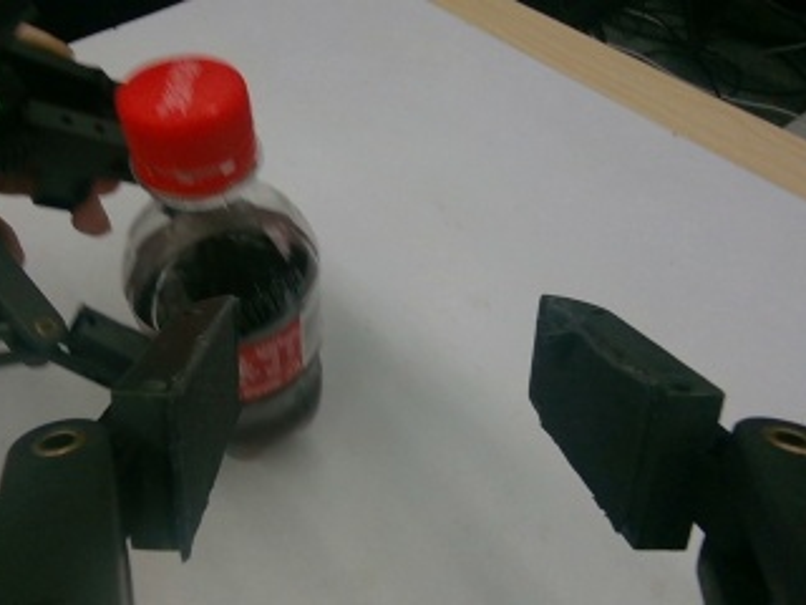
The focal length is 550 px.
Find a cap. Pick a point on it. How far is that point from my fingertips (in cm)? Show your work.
Where the fingertips would meet: pixel (379, 333), depth ≈ 11.2 cm
Cap: pixel (182, 107), depth ≈ 11.9 cm
Ahead = object depth - fingertip depth = 11.9 - 11.2 = 0.7 cm
Right of the fingertips ≈ -4.2 cm
Down from the fingertips ≈ -4.9 cm
Straight-line distance = sqrt(ahead^2 + right^2 + down^2) = sqrt(0.7^2 + (-4.2)^2 + (-4.9)^2) = 6.5 cm
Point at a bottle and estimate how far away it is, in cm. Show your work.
Pixel: (220, 243)
Edges: (127, 292), (300, 214)
Size in pixels = sqrt((300 - 127)^2 + (292 - 214)^2) = 190 px
True size ≈ 5.5 cm
Depth = focal length * true size / size in pixels = 550 * 5.5 / 190 = 15.9 cm
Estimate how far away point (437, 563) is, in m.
0.23
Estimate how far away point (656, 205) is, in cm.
34.5
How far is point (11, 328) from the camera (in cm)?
14.3
